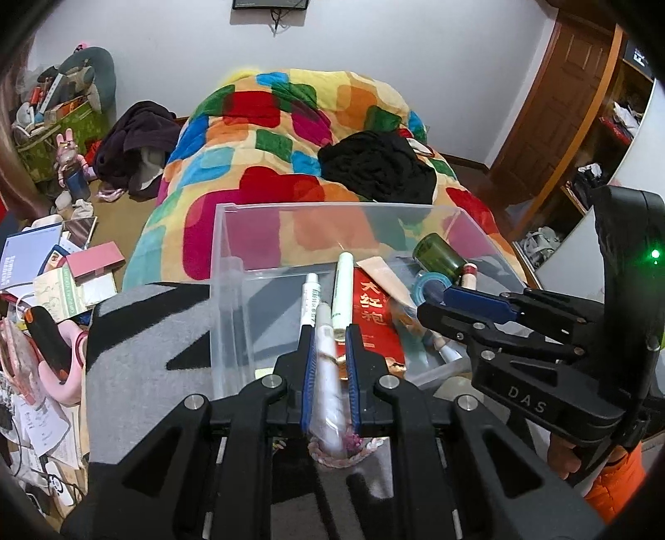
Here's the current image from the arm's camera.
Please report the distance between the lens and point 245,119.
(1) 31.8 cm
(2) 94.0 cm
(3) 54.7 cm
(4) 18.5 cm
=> (3)
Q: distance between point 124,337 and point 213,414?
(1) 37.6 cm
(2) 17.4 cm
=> (2)
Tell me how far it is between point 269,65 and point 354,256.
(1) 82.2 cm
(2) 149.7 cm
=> (2)
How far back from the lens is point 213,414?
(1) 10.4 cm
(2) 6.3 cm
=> (2)
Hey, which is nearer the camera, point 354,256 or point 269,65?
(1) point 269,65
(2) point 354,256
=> (2)
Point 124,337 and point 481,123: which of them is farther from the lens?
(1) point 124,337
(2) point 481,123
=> (2)
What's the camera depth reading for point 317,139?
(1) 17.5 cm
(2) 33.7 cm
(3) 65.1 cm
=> (3)
